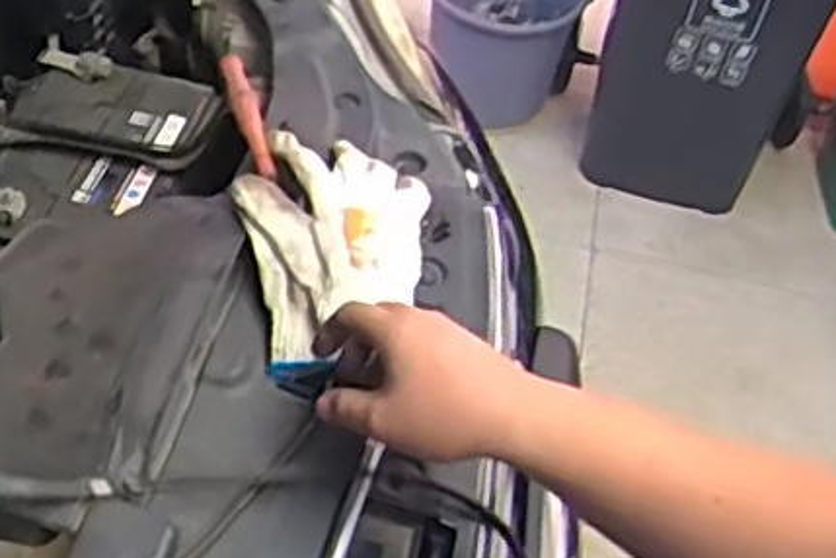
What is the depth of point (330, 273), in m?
0.773
